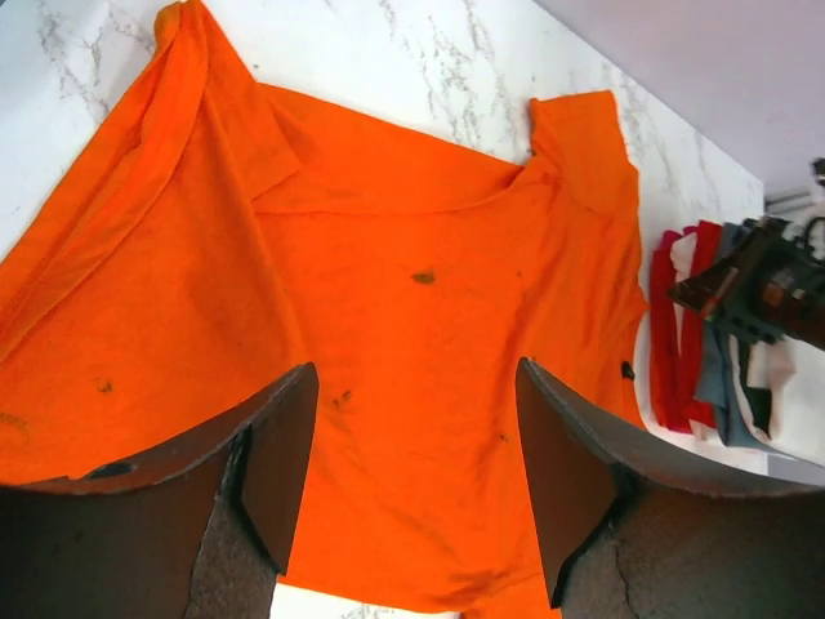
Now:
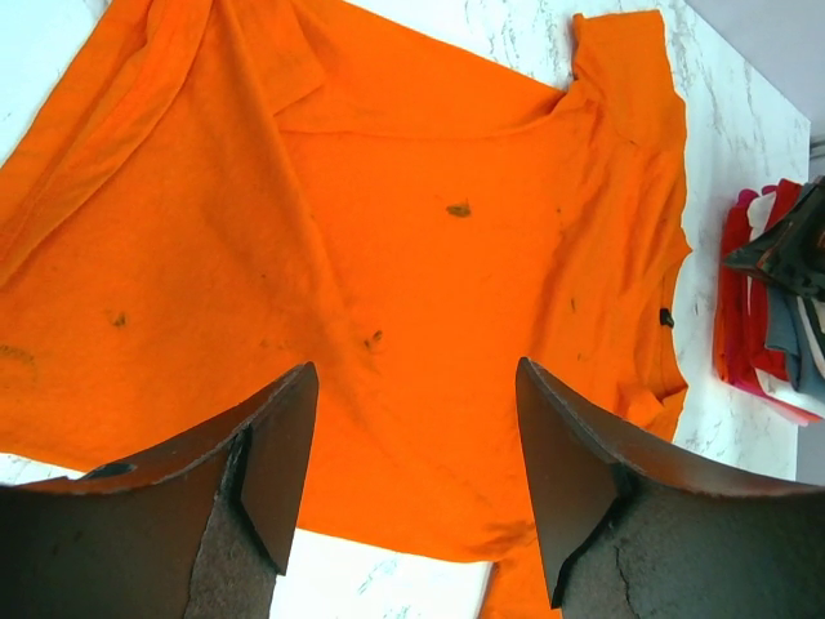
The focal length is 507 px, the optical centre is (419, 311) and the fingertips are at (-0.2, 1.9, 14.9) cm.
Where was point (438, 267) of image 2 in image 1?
[404, 331]
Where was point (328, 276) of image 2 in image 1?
[298, 343]
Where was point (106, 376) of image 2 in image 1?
[92, 439]
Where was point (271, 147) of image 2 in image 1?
[248, 228]
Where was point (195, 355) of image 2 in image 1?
[174, 417]
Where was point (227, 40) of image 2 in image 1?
[212, 137]
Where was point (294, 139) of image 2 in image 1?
[270, 220]
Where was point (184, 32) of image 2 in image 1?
[174, 133]
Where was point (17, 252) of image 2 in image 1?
[17, 329]
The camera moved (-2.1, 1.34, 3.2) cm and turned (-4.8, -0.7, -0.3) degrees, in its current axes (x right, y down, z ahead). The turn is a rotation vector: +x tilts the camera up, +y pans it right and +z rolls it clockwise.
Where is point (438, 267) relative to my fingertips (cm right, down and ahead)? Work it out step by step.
Same point in image 1: (404, 331)
Lens distortion: small
Without the rotation = (404, 331) rotated by (4.8, 0.7, 0.3) degrees = (410, 288)
Parallax in x = 410 − 438 = -28 px
Pixels from centre = 410 − 419 = -9 px
Depth = (focal length × move right − pixels from centre × move ahead) ÷ parallax = (507 × (-2.1) − (-9) × 3.2) ÷ (-28) = (-1064.7 − (-28.8)) ÷ (-28) = -1035.9 ÷ (-28) = 37.0 cm
Right of the camera = (x − centre x) × depth ÷ focal length = (438 − 419) × 37.0 ÷ 507 = 1.4 cm
Down from the camera = (y − centre y) × depth ÷ focal length = (267 − 311) × 37.0 ÷ 507 = -3.2 cm
Offset = (right, down, depth) − fingertips = (1.4, -3.2, 37.0) − (-0.2, 1.9, 14.9) = (1.6, -5.1, 22.1) cm
Would closing now pinch that exact spot? no
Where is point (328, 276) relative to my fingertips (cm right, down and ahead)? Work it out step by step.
Same point in image 1: (298, 343)
Lens distortion: small
Without the rotation = (298, 343) rotated by (4.8, 0.7, 0.3) degrees = (305, 300)
Parallax in y = 300 − 276 = 24 px
Pixels from centre = 300 − 311 = -11 px
Depth = (focal length × move down − pixels from centre × move ahead) ÷ parallax = (507 × 1.34 − (-11) × 3.2) ÷ 24 = (679.38 − (-35.2)) ÷ 24 = 714.58 ÷ 24 = 29.8 cm
Right of the camera = (x − centre x) × depth ÷ focal length = (328 − 419) × 29.8 ÷ 507 = -5.3 cm
Down from the camera = (y − centre y) × depth ÷ focal length = (276 − 311) × 29.8 ÷ 507 = -2.1 cm
Offset = (right, down, depth) − fingertips = (-5.3, -2.1, 29.8) − (-0.2, 1.9, 14.9) = (-5.1, -4.0, 14.9) cm
Would closing now pinch that exact spot? no
